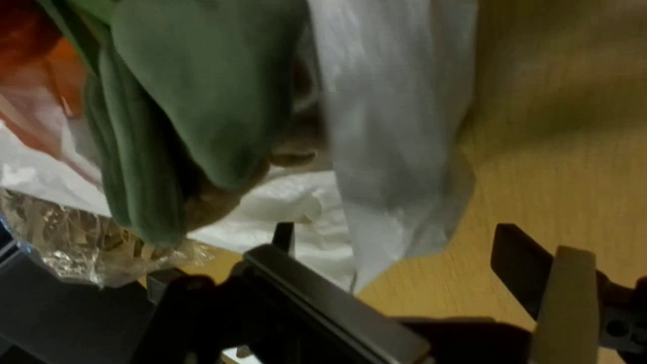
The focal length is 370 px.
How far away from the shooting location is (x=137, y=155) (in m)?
0.14

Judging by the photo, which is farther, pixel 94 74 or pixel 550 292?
pixel 94 74

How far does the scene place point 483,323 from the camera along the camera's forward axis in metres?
0.09

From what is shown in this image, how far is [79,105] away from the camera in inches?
7.94

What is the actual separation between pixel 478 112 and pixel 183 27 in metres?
0.14

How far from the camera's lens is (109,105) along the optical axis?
13.7 cm

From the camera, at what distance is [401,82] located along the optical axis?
111mm

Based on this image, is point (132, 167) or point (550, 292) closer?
point (550, 292)

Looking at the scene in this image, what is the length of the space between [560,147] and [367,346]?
154mm

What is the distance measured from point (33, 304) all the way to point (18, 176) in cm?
59.8

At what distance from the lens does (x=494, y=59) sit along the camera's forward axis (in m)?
0.16

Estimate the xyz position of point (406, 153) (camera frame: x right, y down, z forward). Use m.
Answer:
(0.027, -0.010, 0.125)

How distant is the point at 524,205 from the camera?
0.21m

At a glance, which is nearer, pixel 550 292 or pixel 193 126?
pixel 550 292

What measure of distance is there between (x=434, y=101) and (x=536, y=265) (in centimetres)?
7.0

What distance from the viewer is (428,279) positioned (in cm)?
29.3

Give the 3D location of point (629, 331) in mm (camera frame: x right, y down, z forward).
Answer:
(92, 45, 113)
